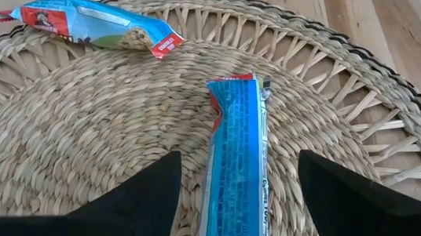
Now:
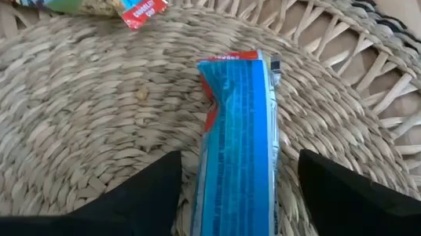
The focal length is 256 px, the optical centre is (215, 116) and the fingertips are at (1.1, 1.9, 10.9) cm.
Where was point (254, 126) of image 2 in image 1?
[248, 125]
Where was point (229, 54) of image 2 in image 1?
[231, 76]
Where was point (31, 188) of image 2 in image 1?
[82, 176]
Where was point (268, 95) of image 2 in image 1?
[259, 104]
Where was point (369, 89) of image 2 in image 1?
[343, 102]
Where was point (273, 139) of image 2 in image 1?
[263, 135]
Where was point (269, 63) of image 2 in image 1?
[261, 82]
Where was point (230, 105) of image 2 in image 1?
[231, 111]
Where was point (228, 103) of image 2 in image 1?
[229, 109]
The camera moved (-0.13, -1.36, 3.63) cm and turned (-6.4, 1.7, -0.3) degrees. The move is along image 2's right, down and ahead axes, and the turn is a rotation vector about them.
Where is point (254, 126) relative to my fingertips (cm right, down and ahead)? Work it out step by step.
In image 1: (248, 125)
Lens distortion: small
Corrected for the turn = (248, 125) rotated by (6.4, -1.7, 0.3) degrees = (240, 97)
Parallax in y = 97 - 126 = -29 px
Pixels from centre = 97 - 116 = -19 px
Depth = (focal length * move down - pixels from centre * move ahead) / parallax = (256 * (-1.36) - (-19) * 3.63) / (-29) = (-348.16 - (-68.97)) / (-29) = -279.19 / (-29) = 9.6 cm
Right of the camera = (x - centre x) * depth / focal length = (254 - 215) * 9.6 / 256 = 1.5 cm
Down from the camera = (y - centre y) * depth / focal length = (126 - 116) * 9.6 / 256 = 0.4 cm
From the fingertips = (right, down, depth) - fingertips = (1.5, 0.4, 9.6) - (1.1, 1.9, 10.9) = (0.4, -1.5, -1.3) cm
Between the fingers? no
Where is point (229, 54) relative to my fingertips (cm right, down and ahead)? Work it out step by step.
In image 1: (231, 76)
Lens distortion: small
Corrected for the turn = (231, 76) rotated by (6.4, -1.7, 0.3) degrees = (224, 46)
Parallax in y = 46 - 54 = -8 px, too small to triangulate
Depth by eye ≈ 12.9 cm
Right of the camera = (x - centre x) * depth / focal length = (229 - 215) * 12.9 / 256 = 0.7 cm
Down from the camera = (y - centre y) * depth / focal length = (54 - 116) * 12.9 / 256 = -3.1 cm
From the fingertips = (right, down, depth) - fingertips = (0.7, -3.1, 12.9) - (1.1, 1.9, 10.9) = (-0.4, -5.0, 2.0) cm
Between the fingers? no
